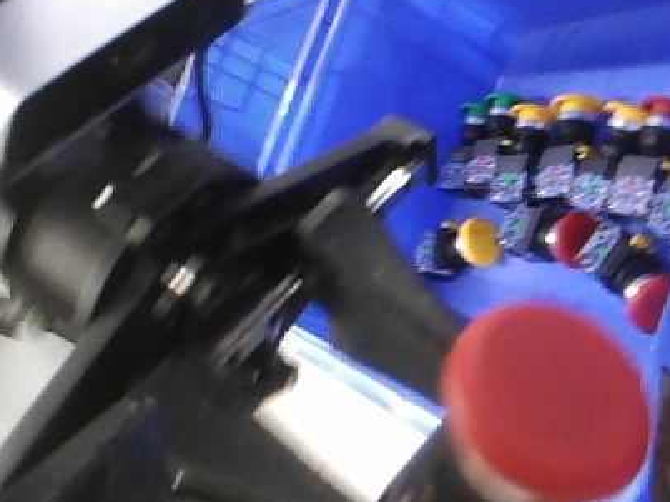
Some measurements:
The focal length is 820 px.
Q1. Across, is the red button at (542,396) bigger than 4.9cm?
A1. No

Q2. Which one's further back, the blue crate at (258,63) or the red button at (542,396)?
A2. blue crate

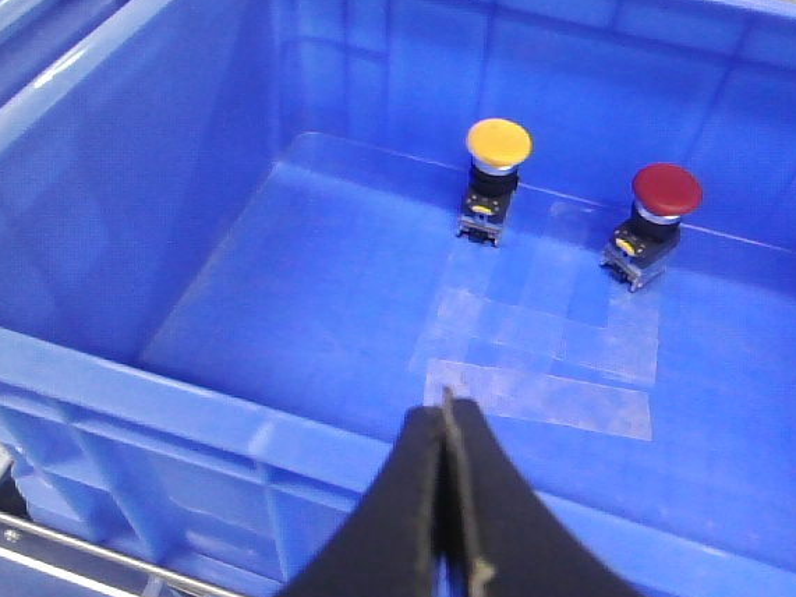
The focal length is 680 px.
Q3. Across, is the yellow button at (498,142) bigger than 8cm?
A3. No

